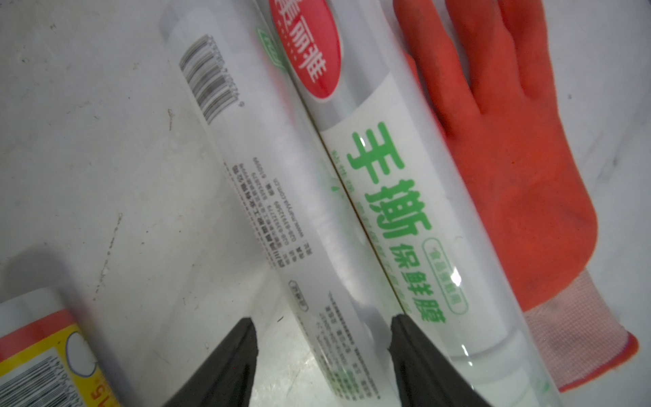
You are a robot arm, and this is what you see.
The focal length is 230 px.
The camera sees the spot at 75,131 at a depth of 14 cm.
Comparing how far the spot at 179,180 and the spot at 381,299 are from the camera, the nearer is the spot at 381,299.
The depth gap between the spot at 302,30 and the farther spot at 554,162 is 4 cm.
The spot at 497,169 is at a depth of 13 cm.
The spot at 75,131 and the spot at 302,30 sit about 16 cm from each other.
From the viewpoint of this photo, the spot at 261,289 is 14 cm away.
The distance from the spot at 381,299 to the spot at 261,289 is 8 cm.
The Euclidean distance from the spot at 554,162 to the spot at 179,180 measures 22 cm.
